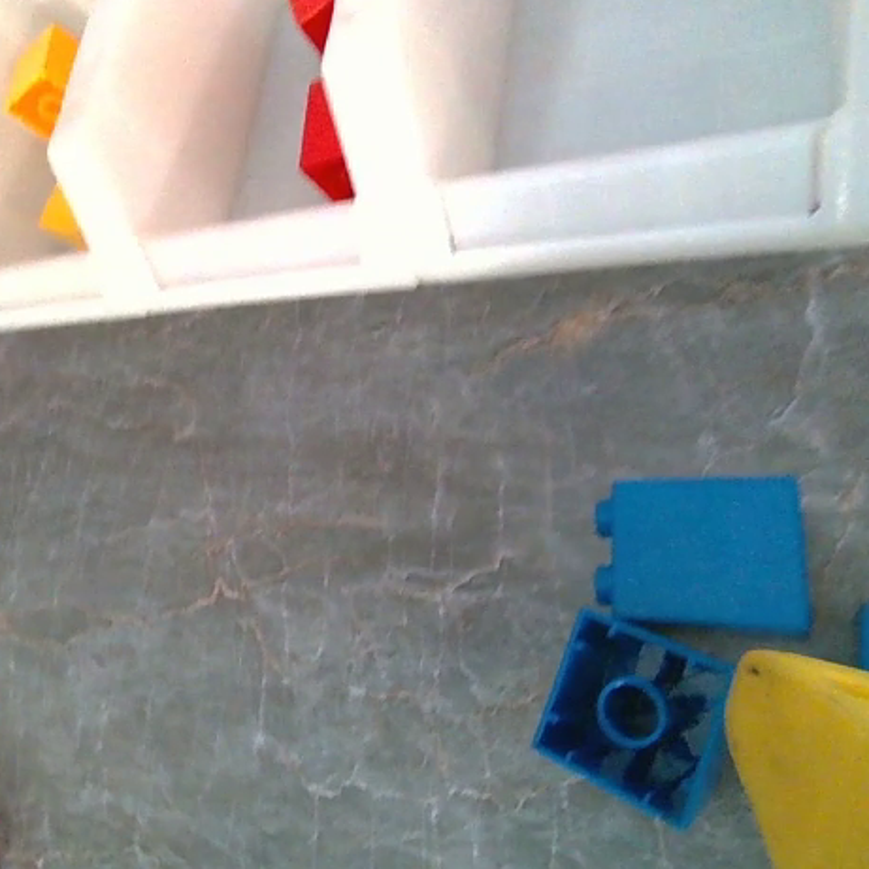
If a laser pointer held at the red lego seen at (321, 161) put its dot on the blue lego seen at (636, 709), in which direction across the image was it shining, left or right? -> right
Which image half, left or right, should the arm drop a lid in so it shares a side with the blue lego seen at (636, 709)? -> right
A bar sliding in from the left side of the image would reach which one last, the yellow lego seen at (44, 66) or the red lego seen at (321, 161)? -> the red lego
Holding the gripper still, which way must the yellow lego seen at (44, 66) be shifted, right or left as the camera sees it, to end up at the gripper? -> right
